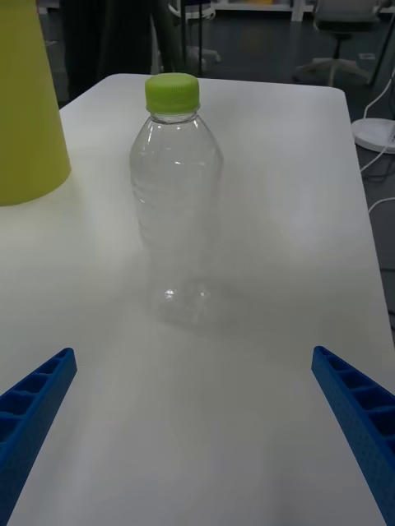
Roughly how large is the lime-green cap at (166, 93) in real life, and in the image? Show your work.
Actual size ≈ 3.0 cm
Opposite edges: (146, 93), (198, 93)
Size in pixels = 198 - 146 = 52 px
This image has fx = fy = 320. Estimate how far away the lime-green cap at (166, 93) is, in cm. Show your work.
Distance = focal length * actual size / size in pixels = 320 * 3.0 / 52 = 18.5 cm
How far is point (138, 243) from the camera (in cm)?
39.1
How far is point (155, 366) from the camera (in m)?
0.28
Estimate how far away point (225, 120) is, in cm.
64.8
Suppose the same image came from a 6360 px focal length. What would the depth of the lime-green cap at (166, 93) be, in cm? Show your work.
Distance = focal length * actual size / size in pixels = 6360 * 3.0 / 52 = 366.9 cm
